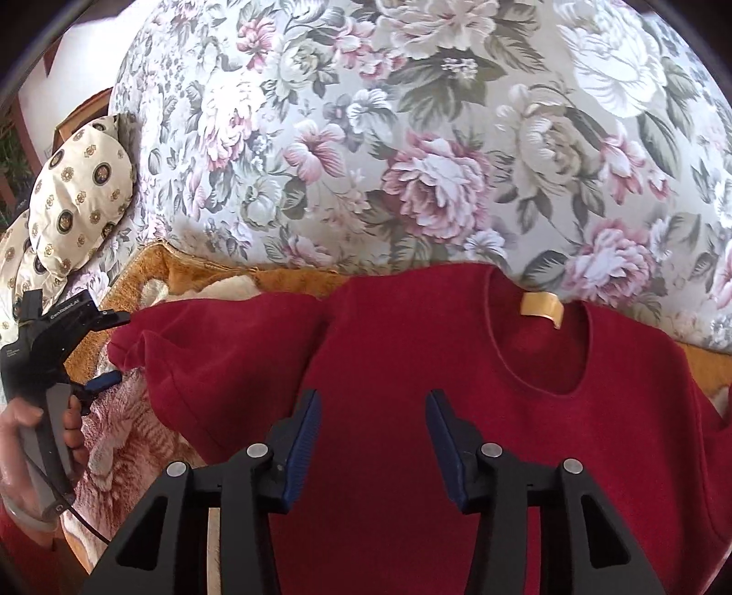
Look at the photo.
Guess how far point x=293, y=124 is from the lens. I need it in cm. Maybe 20.6 cm.
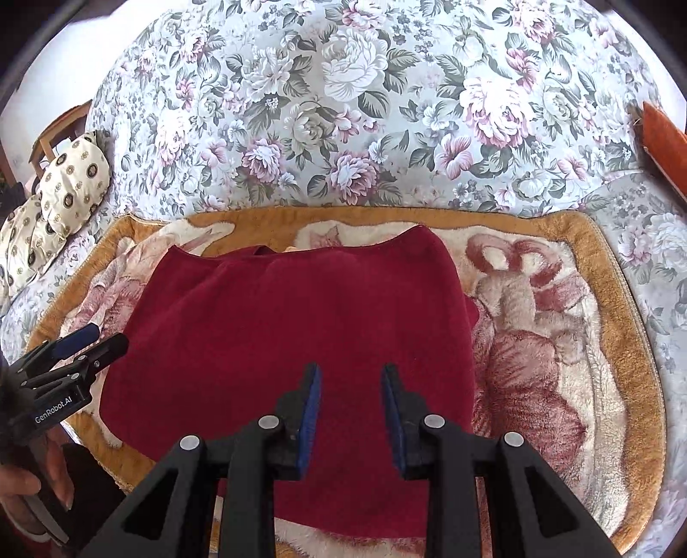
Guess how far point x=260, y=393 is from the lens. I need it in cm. Maybe 17.7 cm.
